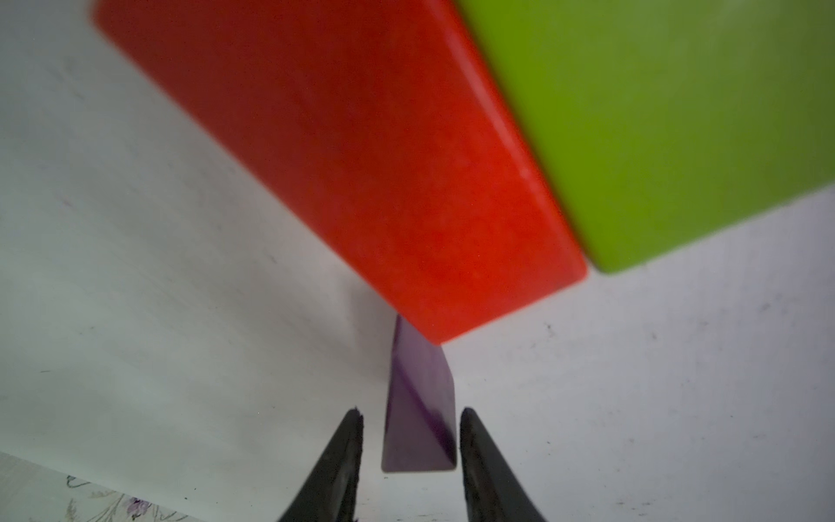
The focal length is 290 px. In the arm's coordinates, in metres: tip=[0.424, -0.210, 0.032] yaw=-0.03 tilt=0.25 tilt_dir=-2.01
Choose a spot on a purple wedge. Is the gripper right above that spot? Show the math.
Purple wedge: pixel (420, 379)
Where the gripper would land: (413, 422)
Offset right in the image: about 0.001 m
Offset up in the image: about 0.021 m
Image right, in the arm's axes = (cos(yaw), sin(yaw)) = (cos(-0.03), sin(-0.03)) = (1.000, -0.030)
Image up, in the arm's axes = (-sin(yaw), cos(yaw)) = (0.030, 1.000)
Move = offset right * image right + offset up * image up = 0.001 * (1.000, -0.030) + 0.021 * (0.030, 1.000) = (0.002, 0.021) m
New position = tip + move = (0.424, -0.210) + (0.002, 0.021) = (0.426, -0.189) m
Length of the move = sqrt(0.002^2 + 0.021^2) = 0.021 m
Lined up (within 0.02 m)? 0.021 >= 0.02, so no
